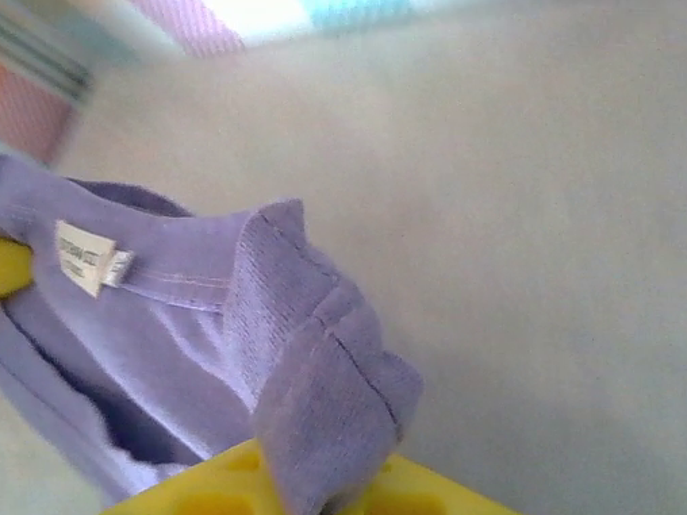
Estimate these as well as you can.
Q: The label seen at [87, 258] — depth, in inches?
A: 6.6 inches.
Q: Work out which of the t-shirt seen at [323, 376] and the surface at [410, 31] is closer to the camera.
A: The t-shirt seen at [323, 376].
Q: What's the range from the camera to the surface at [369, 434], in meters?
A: 0.071 meters.
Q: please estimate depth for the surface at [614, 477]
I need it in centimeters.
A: 19.7 centimeters.
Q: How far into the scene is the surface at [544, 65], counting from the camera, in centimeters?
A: 27.6 centimeters.
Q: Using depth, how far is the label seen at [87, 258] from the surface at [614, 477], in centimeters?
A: 20.0 centimeters.
